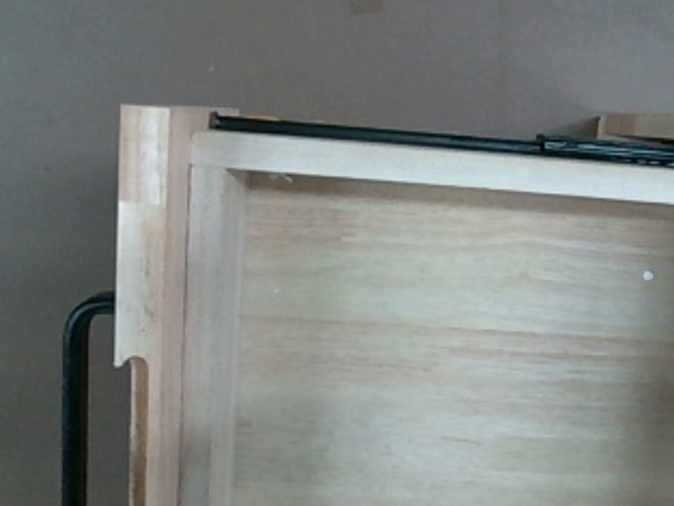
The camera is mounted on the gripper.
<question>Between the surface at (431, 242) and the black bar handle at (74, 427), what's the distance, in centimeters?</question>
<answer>Looks like 17.7cm.</answer>
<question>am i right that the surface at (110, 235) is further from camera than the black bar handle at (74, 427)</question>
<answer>Yep</answer>
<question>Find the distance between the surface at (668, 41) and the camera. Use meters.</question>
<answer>About 0.580m.</answer>
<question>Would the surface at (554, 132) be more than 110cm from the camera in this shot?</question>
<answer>Nope</answer>
